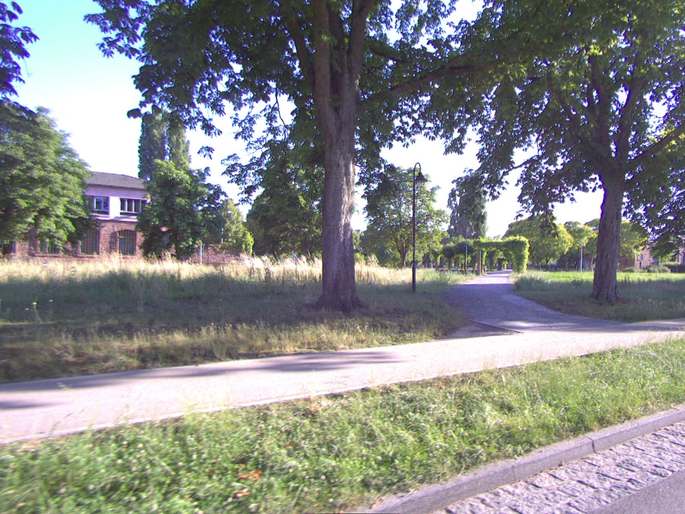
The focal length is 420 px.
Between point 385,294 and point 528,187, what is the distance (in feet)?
25.7

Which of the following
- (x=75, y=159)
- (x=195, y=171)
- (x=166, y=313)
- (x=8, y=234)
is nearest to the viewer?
(x=166, y=313)

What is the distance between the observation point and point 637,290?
17445mm

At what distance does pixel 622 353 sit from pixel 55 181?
2911 centimetres

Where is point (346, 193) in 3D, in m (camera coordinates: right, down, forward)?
(0.10, -1.29, 8.94)

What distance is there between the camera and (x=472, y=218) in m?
16.5

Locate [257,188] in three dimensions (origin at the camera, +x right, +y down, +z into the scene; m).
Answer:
(-2.35, -1.84, 11.81)

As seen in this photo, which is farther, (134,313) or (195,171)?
(195,171)

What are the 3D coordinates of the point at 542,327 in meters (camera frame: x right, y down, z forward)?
(4.45, 1.51, 9.22)

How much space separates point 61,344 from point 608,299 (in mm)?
14586

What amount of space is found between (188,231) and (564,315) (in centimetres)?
2491

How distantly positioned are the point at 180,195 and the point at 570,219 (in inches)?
2194

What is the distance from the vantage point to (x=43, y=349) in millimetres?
5878

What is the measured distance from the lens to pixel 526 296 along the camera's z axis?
581 inches

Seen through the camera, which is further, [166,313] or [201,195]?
[201,195]

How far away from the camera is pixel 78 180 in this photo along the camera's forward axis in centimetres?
2902

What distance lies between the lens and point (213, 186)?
33.2 metres

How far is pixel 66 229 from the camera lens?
26.3m

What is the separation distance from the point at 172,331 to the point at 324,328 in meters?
2.57

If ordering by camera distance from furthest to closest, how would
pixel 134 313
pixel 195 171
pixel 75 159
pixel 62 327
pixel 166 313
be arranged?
pixel 195 171 > pixel 75 159 > pixel 134 313 > pixel 166 313 > pixel 62 327

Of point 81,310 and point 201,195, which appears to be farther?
point 201,195

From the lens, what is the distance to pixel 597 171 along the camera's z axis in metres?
13.1

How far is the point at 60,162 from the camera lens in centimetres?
2899
